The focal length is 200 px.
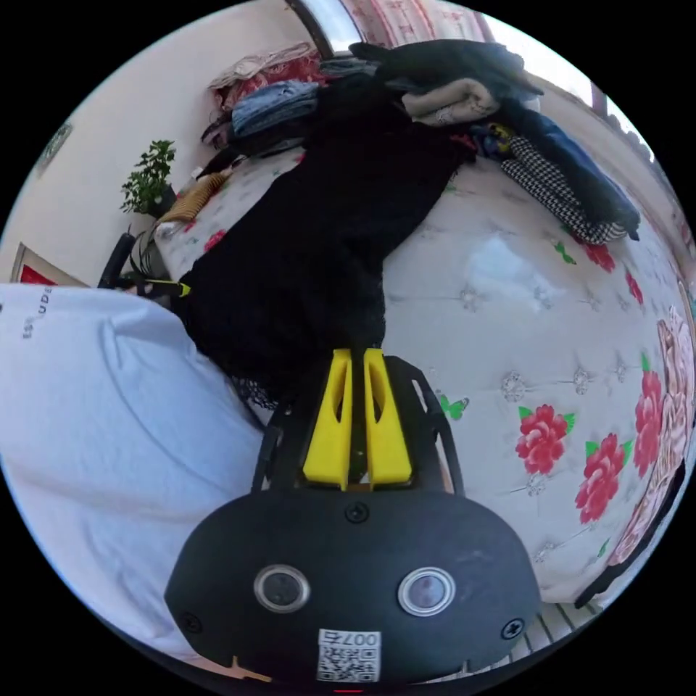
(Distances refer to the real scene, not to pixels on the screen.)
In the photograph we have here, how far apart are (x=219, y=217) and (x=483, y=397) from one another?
2.732ft

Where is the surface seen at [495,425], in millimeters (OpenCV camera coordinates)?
(176, 84, 201)

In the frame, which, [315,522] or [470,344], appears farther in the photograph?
[470,344]

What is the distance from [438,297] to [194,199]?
103.8 cm

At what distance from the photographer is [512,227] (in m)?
0.254

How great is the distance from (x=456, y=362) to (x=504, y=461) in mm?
141

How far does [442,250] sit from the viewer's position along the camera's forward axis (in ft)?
0.897

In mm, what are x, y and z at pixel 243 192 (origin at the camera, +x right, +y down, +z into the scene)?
(-371, -569, 521)

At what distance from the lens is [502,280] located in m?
0.239

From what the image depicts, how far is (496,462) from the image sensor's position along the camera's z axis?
0.188 meters

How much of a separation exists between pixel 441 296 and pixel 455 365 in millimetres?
95

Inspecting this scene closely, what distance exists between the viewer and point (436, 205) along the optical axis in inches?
11.80

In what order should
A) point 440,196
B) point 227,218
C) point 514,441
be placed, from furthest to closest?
point 227,218
point 440,196
point 514,441

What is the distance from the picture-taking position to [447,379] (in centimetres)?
23.0

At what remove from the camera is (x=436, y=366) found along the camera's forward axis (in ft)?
0.778

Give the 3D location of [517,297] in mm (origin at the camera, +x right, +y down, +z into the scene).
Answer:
(242, -83, 229)

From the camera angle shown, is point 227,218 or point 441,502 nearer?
point 441,502

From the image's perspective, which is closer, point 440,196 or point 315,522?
point 315,522

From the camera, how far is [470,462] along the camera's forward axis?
197mm

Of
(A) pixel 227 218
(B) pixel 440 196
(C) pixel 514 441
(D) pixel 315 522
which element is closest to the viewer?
(D) pixel 315 522

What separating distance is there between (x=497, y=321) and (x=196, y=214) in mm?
1077

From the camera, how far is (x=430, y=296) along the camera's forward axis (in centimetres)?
26.1

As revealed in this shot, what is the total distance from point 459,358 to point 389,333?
0.311ft
